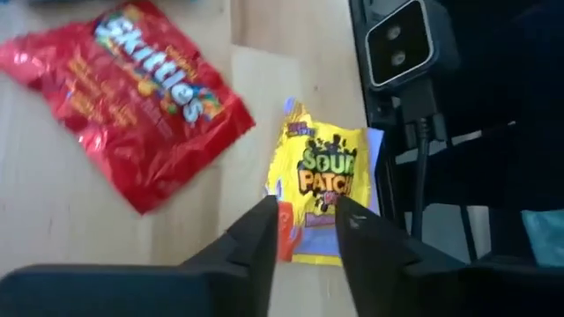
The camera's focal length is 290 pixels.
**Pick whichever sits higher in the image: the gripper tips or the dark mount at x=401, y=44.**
the dark mount at x=401, y=44

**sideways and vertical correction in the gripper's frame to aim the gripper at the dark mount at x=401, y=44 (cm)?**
right 6.2 cm, up 6.3 cm

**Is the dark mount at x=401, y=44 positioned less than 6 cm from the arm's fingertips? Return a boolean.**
false

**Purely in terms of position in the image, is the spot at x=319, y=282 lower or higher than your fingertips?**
lower

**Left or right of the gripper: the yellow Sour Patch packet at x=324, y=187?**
right

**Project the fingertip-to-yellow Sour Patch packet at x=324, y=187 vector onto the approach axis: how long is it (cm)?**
approximately 4.6 cm

